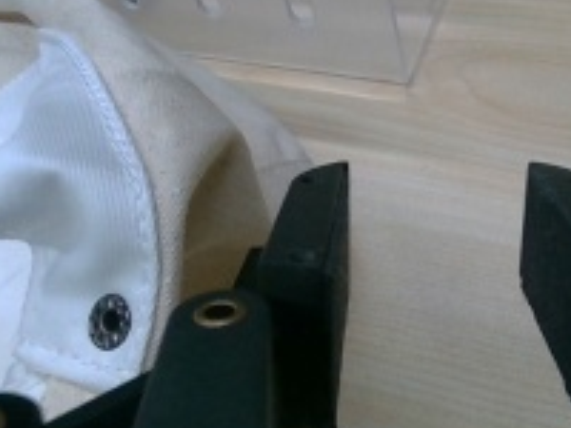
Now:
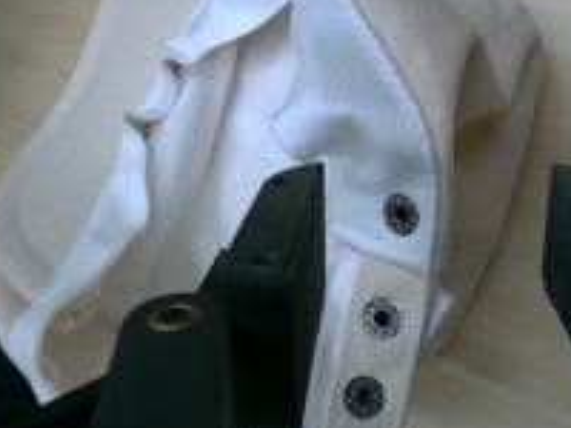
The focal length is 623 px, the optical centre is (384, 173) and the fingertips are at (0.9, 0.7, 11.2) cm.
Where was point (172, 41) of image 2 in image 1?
out of view
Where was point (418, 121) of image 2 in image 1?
[143, 191]
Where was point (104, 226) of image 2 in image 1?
out of view
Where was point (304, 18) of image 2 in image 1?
[38, 89]
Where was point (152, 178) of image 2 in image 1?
out of view
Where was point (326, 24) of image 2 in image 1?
[62, 93]
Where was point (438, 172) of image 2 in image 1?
[160, 257]
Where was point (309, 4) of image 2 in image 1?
[50, 79]
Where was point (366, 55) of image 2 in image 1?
[99, 123]
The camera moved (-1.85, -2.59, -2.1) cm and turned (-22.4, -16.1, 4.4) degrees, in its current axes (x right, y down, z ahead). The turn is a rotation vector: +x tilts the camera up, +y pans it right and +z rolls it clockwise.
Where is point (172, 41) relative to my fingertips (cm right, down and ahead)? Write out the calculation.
In image 1: out of view, so can't triangulate
Depth ~ 26.2 cm
Right of the camera = (x - centre x) * depth / focal length = (172 - 384) * 26.2 / 623 = -8.9 cm
Down from the camera = (y - centre y) * depth / focal length = (41 - 173) * 26.2 / 623 = -5.6 cm
From the fingertips = (right, down, depth) - fingertips = (-8.9, -5.6, 26.2) - (0.9, 0.7, 11.2) = (-9.8, -6.3, 15.0) cm
Between the fingers? no
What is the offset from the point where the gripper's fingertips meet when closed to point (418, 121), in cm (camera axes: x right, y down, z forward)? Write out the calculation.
In image 1: (143, 191)
Lens distortion: small
With the camera's turn undone = (143, 191) rotated by (22.4, 16.1, -4.4) degrees = (315, -45)
Parallax in y = -45 - 121 = -166 px
Pixels from centre = -45 - 173 = -218 px
Depth = (focal length * move down - pixels from centre * move ahead) / parallax = (623 * (-2.59) - (-218) * (-2.1)) / (-166) = (-1613.57 - 457.8) / (-166) = -2071.37 / (-166) = 12.5 cm
Right of the camera = (x - centre x) * depth / focal length = (418 - 384) * 12.5 / 623 = 0.7 cm
Down from the camera = (y - centre y) * depth / focal length = (121 - 173) * 12.5 / 623 = -1.0 cm
From the fingertips = (right, down, depth) - fingertips = (0.7, -1.0, 12.5) - (0.9, 0.7, 11.2) = (-0.2, -1.7, 1.3) cm
Between the fingers? no
